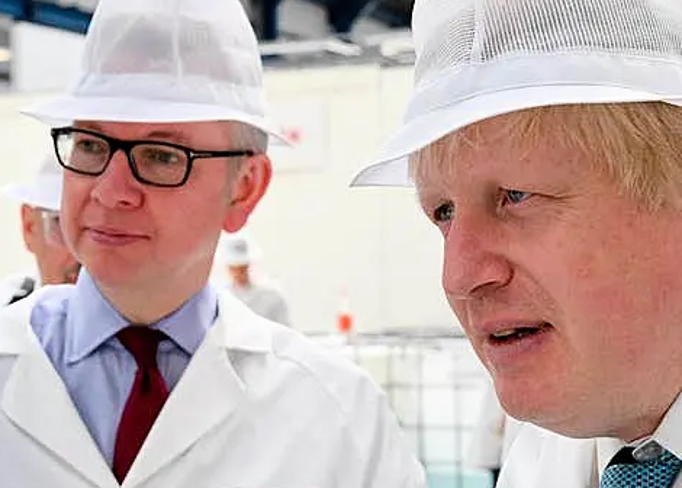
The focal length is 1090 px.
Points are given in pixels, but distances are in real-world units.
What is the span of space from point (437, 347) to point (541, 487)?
2.17 metres

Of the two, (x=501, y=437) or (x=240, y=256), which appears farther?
(x=240, y=256)

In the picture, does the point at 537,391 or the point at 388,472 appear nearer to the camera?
the point at 537,391

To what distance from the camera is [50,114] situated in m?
1.50

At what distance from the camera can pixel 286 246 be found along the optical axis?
213 inches

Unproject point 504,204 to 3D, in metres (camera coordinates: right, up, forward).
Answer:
(0.14, 0.03, 0.92)

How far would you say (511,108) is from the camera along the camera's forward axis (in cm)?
85

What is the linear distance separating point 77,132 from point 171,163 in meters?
0.14

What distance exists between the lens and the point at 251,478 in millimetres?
1418

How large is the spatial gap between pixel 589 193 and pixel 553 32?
0.14 metres

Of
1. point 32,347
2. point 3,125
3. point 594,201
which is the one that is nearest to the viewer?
point 594,201

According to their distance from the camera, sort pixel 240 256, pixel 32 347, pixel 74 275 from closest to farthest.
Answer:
pixel 32 347
pixel 74 275
pixel 240 256

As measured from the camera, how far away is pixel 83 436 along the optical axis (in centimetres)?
138

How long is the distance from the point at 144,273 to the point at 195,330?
12 centimetres

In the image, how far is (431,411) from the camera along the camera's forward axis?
10.1ft

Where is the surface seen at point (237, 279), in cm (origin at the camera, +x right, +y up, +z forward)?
(-47, -16, 495)

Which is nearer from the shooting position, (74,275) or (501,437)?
(74,275)

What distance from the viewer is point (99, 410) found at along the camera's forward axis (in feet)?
4.74

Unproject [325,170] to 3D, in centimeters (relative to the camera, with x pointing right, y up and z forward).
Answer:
(-7, 36, 527)

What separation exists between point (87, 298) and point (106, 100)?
0.27 metres

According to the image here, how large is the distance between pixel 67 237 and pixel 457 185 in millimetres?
722

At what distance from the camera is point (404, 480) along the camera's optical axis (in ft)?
4.89

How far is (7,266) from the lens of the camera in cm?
584
